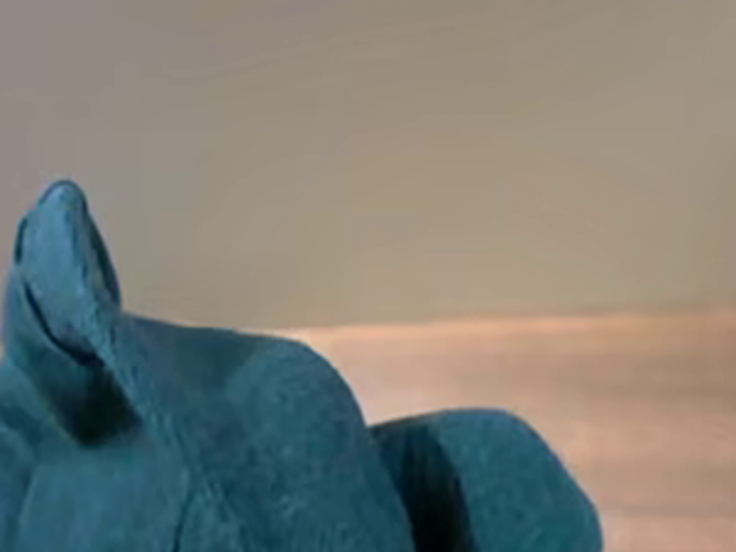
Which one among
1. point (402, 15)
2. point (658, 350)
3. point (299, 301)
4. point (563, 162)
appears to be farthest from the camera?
point (299, 301)

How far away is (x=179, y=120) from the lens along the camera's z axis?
72.7 cm

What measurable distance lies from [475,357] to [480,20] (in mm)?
372

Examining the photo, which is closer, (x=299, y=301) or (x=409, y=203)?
(x=409, y=203)

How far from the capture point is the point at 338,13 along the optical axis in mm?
610

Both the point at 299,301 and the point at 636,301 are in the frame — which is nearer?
the point at 636,301

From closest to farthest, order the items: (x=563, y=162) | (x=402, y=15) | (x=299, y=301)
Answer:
(x=402, y=15) < (x=563, y=162) < (x=299, y=301)

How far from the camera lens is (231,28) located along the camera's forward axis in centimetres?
64.1

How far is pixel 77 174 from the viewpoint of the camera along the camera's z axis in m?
0.807

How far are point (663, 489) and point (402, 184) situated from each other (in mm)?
359

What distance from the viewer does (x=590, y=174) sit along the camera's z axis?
26.75 inches

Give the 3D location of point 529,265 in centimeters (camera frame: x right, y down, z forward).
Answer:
(16.3, -1.1, 78.3)

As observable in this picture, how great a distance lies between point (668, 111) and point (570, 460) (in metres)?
0.327

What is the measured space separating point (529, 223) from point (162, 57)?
348mm

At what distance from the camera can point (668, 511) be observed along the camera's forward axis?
651mm

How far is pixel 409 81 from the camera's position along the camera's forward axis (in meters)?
0.644

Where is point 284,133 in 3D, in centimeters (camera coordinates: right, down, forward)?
(-7.0, -12.6, 71.3)

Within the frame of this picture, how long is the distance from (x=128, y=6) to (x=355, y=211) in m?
0.260

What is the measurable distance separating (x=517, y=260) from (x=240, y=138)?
0.285 m

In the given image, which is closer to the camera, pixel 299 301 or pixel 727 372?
pixel 727 372

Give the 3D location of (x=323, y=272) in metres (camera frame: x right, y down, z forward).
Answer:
(-0.042, -0.004, 0.847)

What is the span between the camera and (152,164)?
0.775m

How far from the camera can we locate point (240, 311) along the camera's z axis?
926 mm
